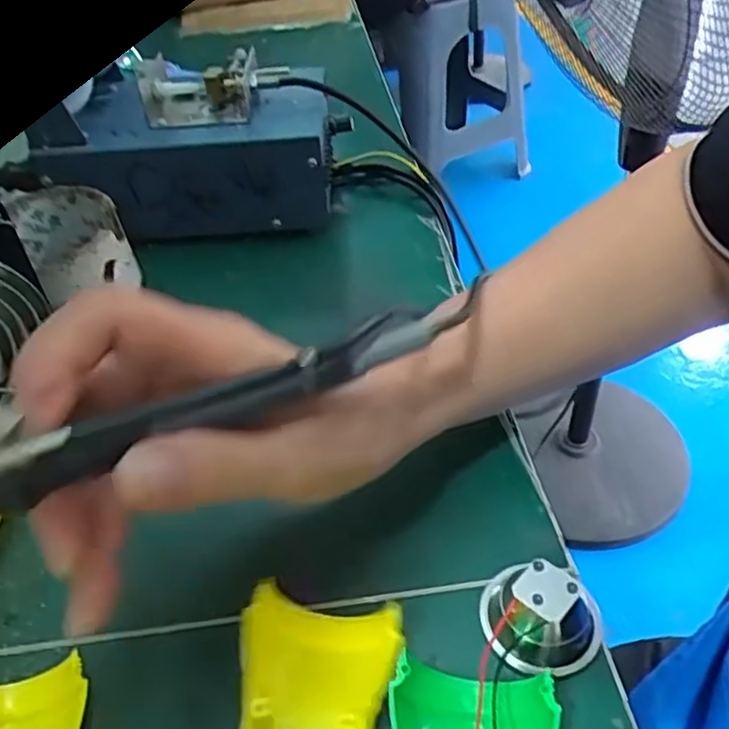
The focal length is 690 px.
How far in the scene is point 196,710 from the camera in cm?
24.8

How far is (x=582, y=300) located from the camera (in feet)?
1.00

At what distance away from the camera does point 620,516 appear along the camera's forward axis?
3.588ft

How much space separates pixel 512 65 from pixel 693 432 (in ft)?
3.65

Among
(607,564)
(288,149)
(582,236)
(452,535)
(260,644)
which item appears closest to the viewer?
(260,644)

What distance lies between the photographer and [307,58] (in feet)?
2.51

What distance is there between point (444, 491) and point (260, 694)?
0.404ft

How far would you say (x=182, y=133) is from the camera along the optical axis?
0.41 m

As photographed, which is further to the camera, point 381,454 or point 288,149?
point 288,149

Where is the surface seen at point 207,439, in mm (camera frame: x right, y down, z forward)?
(-46, 22, 201)

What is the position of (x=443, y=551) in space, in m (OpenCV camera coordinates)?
(0.033, 0.078, 0.288)

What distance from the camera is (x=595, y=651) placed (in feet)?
0.83

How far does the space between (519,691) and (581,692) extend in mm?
26

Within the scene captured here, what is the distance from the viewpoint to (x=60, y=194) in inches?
15.76

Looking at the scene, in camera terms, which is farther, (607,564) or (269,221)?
(607,564)

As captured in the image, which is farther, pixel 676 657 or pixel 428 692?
pixel 676 657

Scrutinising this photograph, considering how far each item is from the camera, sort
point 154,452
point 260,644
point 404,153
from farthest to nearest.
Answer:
point 404,153
point 260,644
point 154,452

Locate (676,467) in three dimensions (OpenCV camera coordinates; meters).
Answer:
(0.518, 0.170, 1.146)

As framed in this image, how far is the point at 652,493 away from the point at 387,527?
955 mm

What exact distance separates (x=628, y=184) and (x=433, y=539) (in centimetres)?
19.3

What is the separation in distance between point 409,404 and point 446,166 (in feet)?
5.17

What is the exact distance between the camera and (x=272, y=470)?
0.21 m

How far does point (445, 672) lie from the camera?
247 mm
